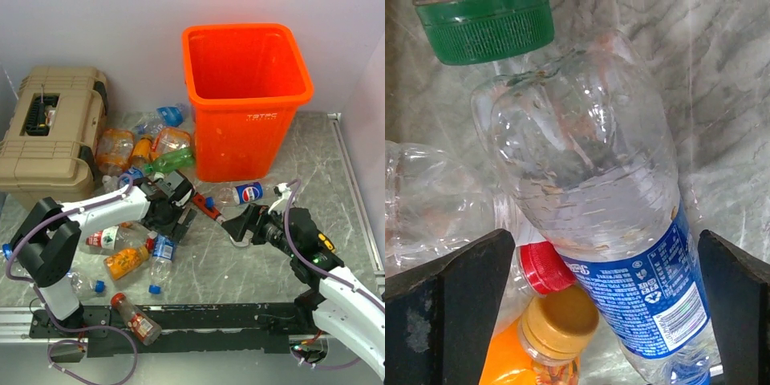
[request] How far does the arm still need to advance before the fingertips are even with the green cap at pixel (486, 27), in mm? Digits only.
[reply] 20
[request] Figure out whether the green cap at pixel (486, 27) lies left or right of the hand.
[reply] left
[request] Tell me whether the blue label at pixel (641, 290) is left or right of the end effector.
[reply] right
